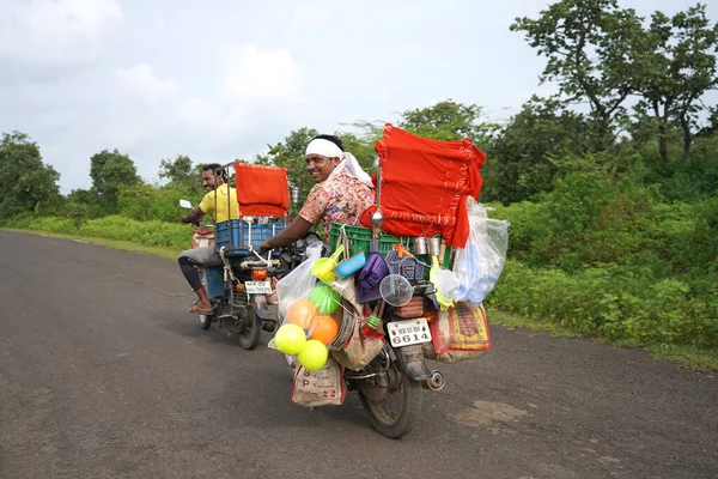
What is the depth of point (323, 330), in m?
3.803
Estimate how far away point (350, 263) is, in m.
3.736
